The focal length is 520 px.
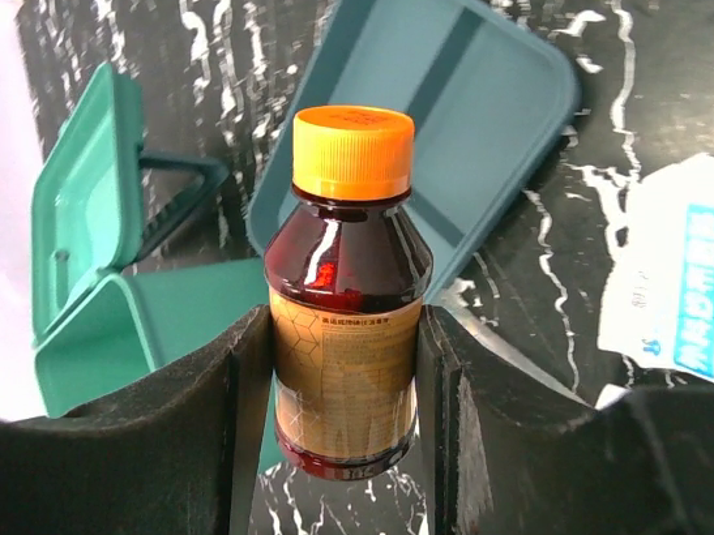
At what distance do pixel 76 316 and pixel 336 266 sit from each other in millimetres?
325

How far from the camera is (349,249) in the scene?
117 mm

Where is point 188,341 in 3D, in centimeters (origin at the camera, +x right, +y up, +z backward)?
(-10.0, -4.4, -30.8)

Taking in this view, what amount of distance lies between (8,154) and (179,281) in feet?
1.780

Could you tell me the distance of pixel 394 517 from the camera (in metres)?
0.366

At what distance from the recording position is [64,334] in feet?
1.340

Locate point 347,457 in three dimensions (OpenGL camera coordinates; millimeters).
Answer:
(-2, -50, -137)

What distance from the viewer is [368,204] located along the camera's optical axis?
0.377 ft

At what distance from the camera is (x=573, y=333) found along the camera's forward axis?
0.861ft

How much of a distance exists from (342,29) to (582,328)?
0.724ft

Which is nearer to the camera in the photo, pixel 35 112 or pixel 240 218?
pixel 240 218

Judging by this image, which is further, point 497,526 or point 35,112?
point 35,112

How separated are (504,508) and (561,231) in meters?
0.221

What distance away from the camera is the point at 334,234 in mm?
117

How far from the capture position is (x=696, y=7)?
208 millimetres

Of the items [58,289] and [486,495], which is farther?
[58,289]

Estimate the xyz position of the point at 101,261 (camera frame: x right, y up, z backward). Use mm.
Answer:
(-170, 4, -346)

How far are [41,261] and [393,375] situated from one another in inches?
18.13

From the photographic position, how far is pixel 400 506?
1.183 feet

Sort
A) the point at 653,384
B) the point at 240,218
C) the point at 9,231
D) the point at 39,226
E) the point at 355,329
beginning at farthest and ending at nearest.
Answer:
1. the point at 9,231
2. the point at 39,226
3. the point at 240,218
4. the point at 653,384
5. the point at 355,329

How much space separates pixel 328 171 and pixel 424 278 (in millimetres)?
36

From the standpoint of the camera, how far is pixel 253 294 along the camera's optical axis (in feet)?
1.150

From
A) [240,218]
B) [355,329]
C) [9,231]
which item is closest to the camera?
[355,329]
